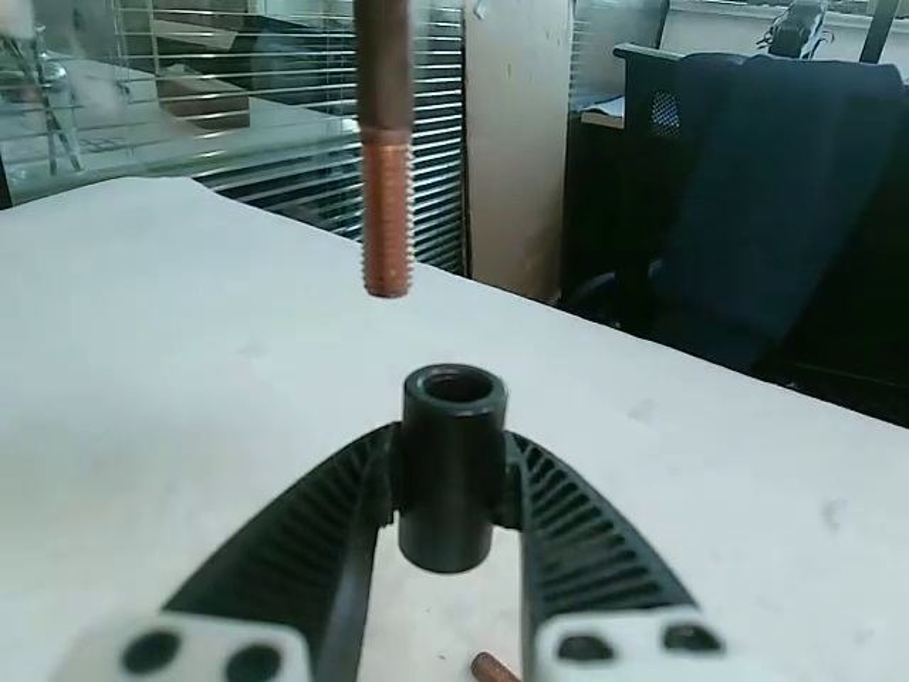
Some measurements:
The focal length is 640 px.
The upright black sleeve is approximately 0.02 meters in width.
Lengthwise, the upright black sleeve comes in at around 0.04 meters.
From the viewpoint of this photo, the upright black sleeve is 0.12 meters away.
